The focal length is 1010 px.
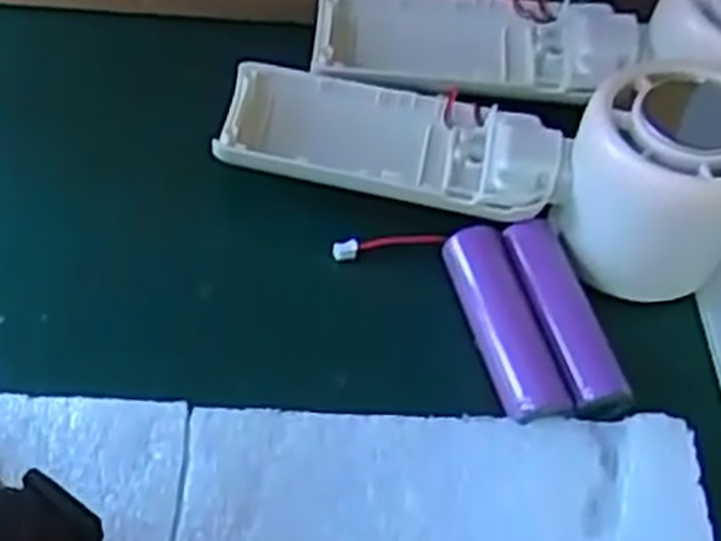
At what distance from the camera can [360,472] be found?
28.1 centimetres

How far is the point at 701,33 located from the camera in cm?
35.0

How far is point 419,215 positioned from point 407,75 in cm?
5.1

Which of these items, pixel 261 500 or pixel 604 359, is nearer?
pixel 261 500

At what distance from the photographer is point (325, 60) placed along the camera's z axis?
0.357 meters

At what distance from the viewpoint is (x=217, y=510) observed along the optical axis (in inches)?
10.48

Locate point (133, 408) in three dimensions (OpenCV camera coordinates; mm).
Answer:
(-65, 40, 283)

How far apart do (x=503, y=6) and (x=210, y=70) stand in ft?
0.357

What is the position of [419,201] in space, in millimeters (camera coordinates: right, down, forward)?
(18, -22, 330)

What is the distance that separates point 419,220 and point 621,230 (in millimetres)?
61

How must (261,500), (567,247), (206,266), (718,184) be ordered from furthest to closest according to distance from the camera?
(206,266), (567,247), (718,184), (261,500)

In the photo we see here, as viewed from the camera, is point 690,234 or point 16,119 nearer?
point 690,234

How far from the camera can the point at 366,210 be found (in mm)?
340

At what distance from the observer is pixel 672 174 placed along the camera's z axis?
1.006 ft

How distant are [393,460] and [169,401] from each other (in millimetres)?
66

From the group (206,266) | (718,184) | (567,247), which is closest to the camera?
(718,184)

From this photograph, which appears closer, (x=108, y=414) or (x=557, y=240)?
(x=108, y=414)

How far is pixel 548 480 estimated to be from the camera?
28.4 centimetres

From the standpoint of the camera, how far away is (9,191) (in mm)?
382

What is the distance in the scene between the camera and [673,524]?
0.911 feet

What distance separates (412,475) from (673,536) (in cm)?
6.8

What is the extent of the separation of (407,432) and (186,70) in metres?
0.174

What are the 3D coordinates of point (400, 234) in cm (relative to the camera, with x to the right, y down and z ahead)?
(1.2, -1.2, 34.0)
